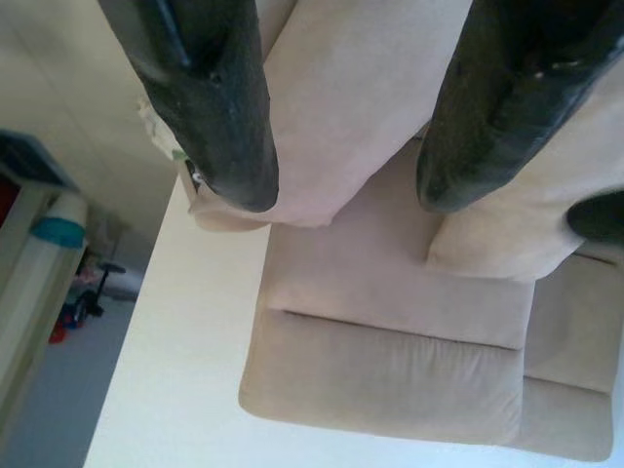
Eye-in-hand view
[request] So how far away from us is pixel (x=309, y=99) in this picture?
[reply] 48.3 centimeters.
[request] What's the camera's distance to pixel (x=356, y=334)?
[reply] 81.1 centimeters.
[request] By how much does the camera's distance to pixel (x=311, y=415) exceed its distance to pixel (x=537, y=118)?
[reply] 71.4 centimeters.
[request] is pixel (x=396, y=83) closer than 100 centimeters to the camera
Answer yes or no.
[reply] Yes.
[request] What distance is pixel (x=323, y=307) from the camera at?
[reply] 80.8 centimeters.
[request] How much distance separates the camera from pixel (x=316, y=185)?
[reply] 59.0 centimeters.
